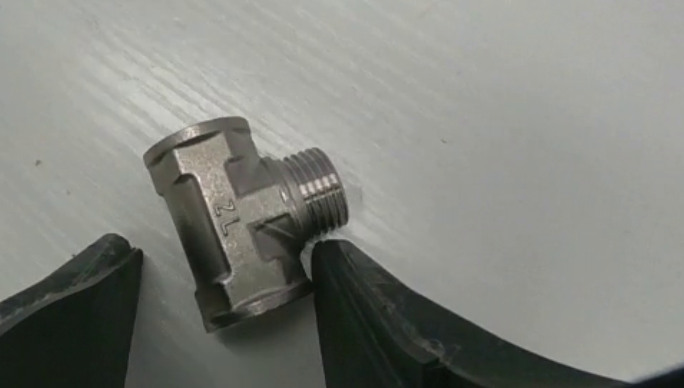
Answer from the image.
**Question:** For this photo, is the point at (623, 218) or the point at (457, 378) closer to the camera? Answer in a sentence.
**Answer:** That would be the point at (457, 378).

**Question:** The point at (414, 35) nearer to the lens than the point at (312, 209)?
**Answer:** no

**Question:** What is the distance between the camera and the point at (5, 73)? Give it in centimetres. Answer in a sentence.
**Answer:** That's 15.3 centimeters.

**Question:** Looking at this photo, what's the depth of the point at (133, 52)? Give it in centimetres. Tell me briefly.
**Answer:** Looks like 15.7 centimeters.

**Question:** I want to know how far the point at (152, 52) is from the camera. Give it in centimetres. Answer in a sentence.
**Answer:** It's 15.8 centimeters away.

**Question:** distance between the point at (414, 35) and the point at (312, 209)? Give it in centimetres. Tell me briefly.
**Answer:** About 5.7 centimeters, straight-line.

